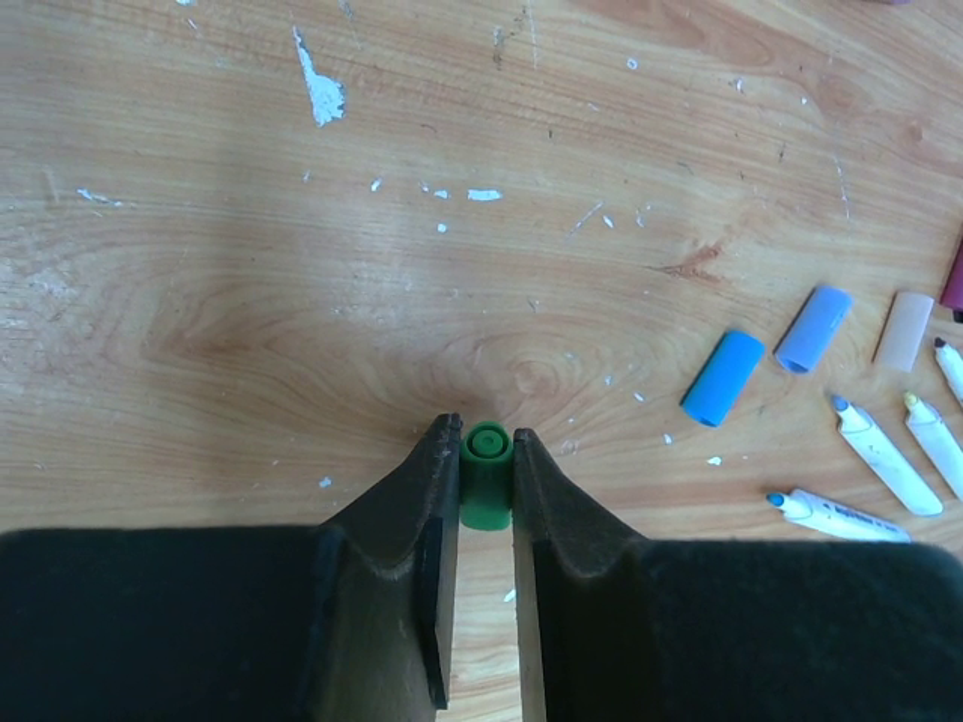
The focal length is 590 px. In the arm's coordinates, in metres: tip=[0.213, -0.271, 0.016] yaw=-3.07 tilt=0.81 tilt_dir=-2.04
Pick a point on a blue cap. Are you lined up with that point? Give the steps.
Blue cap: pixel (710, 397)
Going straight down, the gripper lands at: (474, 431)
Gap right in the image ≈ 0.078 m
Gap up in the image ≈ 0.003 m
Image right, in the arm's axes = (cos(yaw), sin(yaw)) = (cos(-3.07), sin(-3.07)) = (-0.997, -0.072)
Image up, in the arm's axes = (-sin(yaw), cos(yaw)) = (0.072, -0.997)
Move = gap right * image right + gap up * image up = 0.078 * (-0.997, -0.072) + 0.003 * (0.072, -0.997) = (-0.078, -0.009) m
New position = tip + move = (0.213, -0.271) + (-0.078, -0.009) = (0.135, -0.280) m
Distance to move = sqrt((-0.078)^2 + (-0.009)^2) = 0.079 m
Lined up (within 0.02 m)? 0.079 >= 0.02, so no
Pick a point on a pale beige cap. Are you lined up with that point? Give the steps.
Pale beige cap: pixel (897, 349)
Going straight down, the gripper lands at: (474, 431)
Gap right in the image ≈ 0.179 m
Gap up in the image ≈ 0.012 m
Image right, in the arm's axes = (cos(yaw), sin(yaw)) = (cos(-3.07), sin(-3.07)) = (-0.997, -0.072)
Image up, in the arm's axes = (-sin(yaw), cos(yaw)) = (0.072, -0.997)
Move = gap right * image right + gap up * image up = 0.179 * (-0.997, -0.072) + 0.012 * (0.072, -0.997) = (-0.178, -0.025) m
New position = tip + move = (0.213, -0.271) + (-0.178, -0.025) = (0.035, -0.296) m
Distance to move = sqrt((-0.178)^2 + (-0.025)^2) = 0.180 m
Lined up (within 0.02 m)? 0.180 >= 0.02, so no
